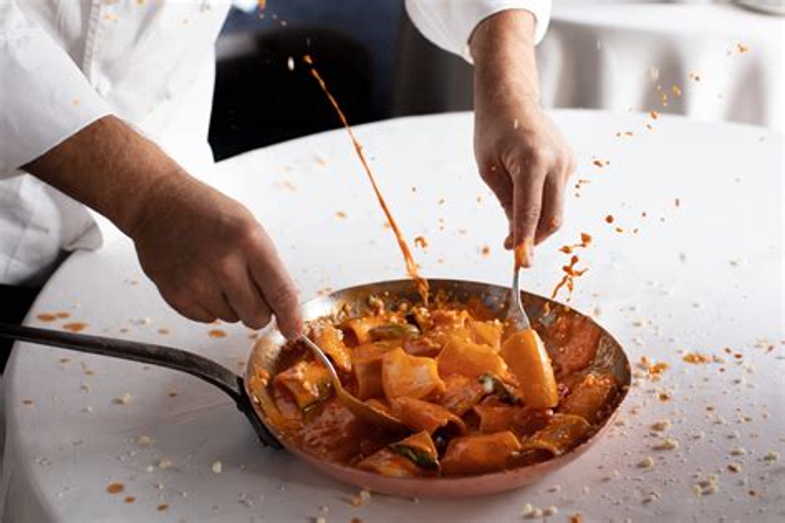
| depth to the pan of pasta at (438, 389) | 1.35 meters |
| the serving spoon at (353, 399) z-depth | 1.34 meters |
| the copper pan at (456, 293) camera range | 1.52 meters |
